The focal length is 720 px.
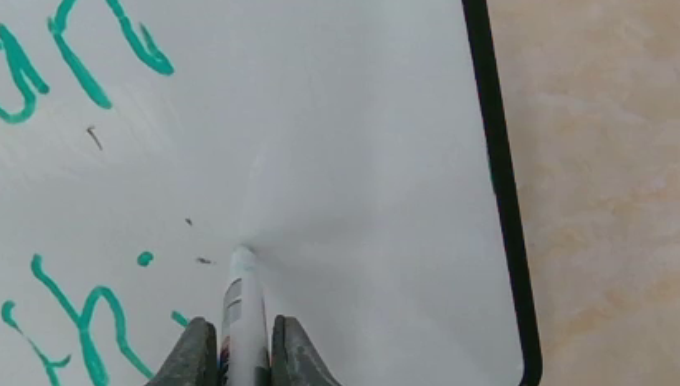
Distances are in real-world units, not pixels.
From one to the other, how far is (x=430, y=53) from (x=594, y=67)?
0.559 ft

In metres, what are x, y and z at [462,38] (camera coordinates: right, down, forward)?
(0.031, -0.040, 0.191)

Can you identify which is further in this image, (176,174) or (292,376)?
(176,174)

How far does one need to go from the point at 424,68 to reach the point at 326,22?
0.03m

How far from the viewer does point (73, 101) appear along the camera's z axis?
0.629 feet

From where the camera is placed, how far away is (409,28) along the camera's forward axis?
18.9 cm

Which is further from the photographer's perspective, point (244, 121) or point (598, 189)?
point (598, 189)

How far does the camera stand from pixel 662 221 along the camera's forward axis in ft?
0.96

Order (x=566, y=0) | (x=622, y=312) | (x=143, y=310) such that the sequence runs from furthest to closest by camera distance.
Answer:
(x=566, y=0) → (x=622, y=312) → (x=143, y=310)

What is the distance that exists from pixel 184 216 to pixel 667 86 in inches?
8.90

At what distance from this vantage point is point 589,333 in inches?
10.87

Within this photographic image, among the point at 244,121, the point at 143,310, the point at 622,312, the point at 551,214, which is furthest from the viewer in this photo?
the point at 551,214

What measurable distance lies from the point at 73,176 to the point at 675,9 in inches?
11.08

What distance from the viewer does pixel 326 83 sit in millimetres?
194

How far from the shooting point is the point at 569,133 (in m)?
0.32

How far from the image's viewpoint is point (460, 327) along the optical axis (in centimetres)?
22.7

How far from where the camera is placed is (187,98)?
0.19 m

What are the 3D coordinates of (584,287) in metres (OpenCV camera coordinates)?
(0.094, 0.037, 0.285)

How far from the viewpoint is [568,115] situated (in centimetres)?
32.5

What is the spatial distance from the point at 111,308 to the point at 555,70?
8.91 inches

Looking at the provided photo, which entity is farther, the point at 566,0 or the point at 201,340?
the point at 566,0

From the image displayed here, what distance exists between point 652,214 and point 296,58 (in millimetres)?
177

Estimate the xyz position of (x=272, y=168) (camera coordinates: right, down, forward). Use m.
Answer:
(-0.020, -0.007, 0.203)
